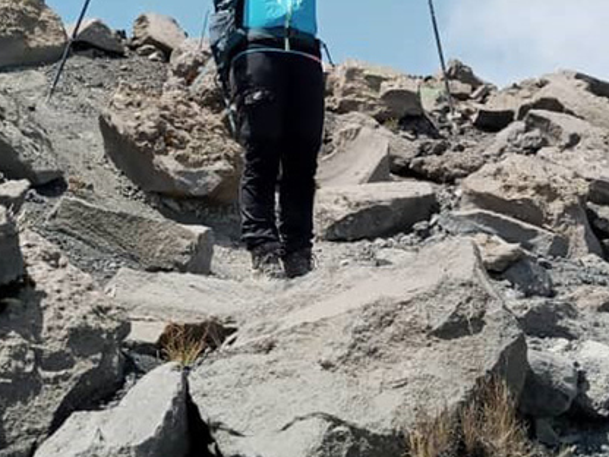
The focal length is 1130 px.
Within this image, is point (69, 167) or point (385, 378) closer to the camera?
point (385, 378)

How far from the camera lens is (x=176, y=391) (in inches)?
191

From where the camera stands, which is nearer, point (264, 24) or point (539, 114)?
point (264, 24)

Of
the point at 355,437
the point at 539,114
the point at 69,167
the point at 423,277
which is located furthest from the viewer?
the point at 539,114

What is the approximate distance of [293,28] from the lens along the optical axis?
713 centimetres

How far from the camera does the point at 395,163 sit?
11487 millimetres

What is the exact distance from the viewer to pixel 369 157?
11.0 meters

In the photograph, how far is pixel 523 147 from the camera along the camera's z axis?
11.9 metres

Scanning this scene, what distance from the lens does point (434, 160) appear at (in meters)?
11.4

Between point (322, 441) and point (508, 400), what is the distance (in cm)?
83

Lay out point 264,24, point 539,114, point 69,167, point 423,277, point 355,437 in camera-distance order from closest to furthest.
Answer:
1. point 355,437
2. point 423,277
3. point 264,24
4. point 69,167
5. point 539,114

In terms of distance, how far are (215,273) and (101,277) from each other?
122cm

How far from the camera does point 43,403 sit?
16.4ft

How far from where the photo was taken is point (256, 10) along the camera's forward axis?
7146mm

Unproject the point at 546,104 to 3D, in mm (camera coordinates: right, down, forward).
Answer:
(2846, -1455, 13203)

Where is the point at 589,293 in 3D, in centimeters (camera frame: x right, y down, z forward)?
(195, 45, 766)

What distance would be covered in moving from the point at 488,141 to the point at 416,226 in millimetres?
3649

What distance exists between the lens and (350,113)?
13054 mm

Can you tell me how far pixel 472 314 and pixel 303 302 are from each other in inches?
39.6

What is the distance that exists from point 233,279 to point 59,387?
2913 millimetres

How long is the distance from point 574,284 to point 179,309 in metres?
3.34

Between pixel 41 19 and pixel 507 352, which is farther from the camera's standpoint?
pixel 41 19

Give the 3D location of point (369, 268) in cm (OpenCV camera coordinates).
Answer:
(34, 21, 585)
